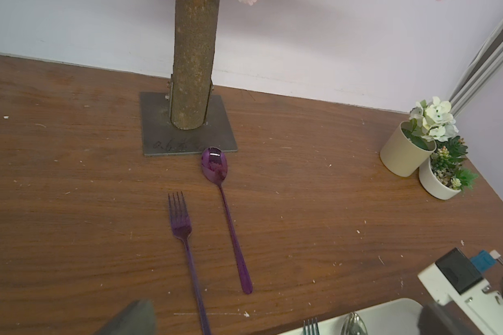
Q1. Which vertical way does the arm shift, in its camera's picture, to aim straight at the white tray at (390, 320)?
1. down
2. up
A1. 1. down

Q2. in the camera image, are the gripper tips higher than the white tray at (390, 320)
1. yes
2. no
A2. 1. yes

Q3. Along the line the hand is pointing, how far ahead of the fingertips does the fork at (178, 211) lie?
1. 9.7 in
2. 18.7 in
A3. 1. 9.7 in

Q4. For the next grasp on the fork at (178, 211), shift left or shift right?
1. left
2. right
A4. 1. left

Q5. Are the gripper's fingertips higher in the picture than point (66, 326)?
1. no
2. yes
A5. 2. yes

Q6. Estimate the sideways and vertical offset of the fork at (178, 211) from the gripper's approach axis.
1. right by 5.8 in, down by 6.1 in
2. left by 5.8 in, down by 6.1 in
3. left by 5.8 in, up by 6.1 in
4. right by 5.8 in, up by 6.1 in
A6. 2. left by 5.8 in, down by 6.1 in

